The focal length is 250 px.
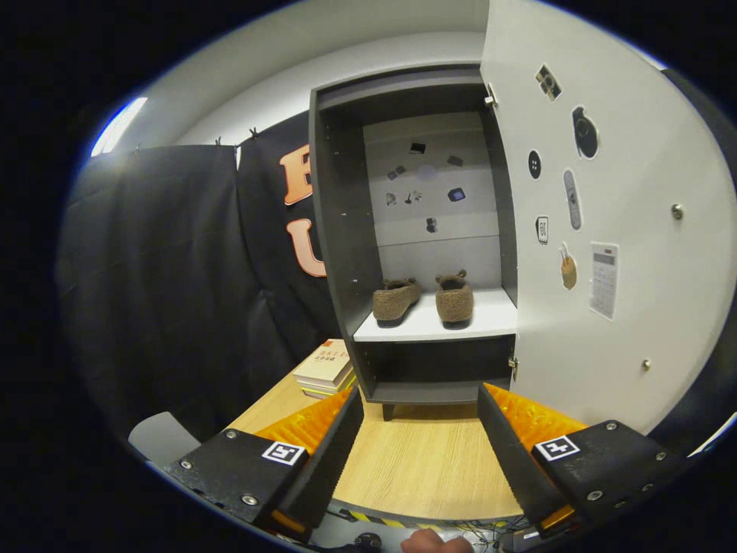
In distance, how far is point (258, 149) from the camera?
1014 mm

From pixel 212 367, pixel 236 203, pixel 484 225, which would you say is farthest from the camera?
pixel 236 203

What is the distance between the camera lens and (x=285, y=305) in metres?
1.14

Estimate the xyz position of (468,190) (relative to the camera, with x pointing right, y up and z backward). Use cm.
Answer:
(25.7, 26.8, -59.8)

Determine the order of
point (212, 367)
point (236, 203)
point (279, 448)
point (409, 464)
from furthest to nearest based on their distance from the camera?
point (236, 203) > point (212, 367) > point (409, 464) > point (279, 448)

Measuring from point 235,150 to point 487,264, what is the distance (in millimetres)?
1384

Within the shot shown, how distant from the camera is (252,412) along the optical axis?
2.092ft

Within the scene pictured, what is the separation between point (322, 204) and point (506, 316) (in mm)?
422

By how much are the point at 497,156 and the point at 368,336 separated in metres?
0.53

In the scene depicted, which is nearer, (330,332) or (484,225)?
(484,225)

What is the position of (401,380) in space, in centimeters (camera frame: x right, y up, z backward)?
(7.1, -28.5, -55.0)

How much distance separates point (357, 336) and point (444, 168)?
1.753 ft

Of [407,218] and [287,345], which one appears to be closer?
[407,218]

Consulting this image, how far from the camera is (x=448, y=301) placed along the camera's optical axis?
0.44 metres

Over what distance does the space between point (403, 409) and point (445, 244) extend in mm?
526

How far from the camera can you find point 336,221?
0.49 metres

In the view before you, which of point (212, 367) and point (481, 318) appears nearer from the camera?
point (481, 318)

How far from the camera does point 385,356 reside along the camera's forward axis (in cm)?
64.0

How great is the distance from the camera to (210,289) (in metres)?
1.00

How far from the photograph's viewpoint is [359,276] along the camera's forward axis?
1.868ft

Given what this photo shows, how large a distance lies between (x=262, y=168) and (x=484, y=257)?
106.8 cm

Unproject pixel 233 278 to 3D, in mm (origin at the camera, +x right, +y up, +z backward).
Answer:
(-659, -3, -1096)

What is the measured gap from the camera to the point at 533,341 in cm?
29.9
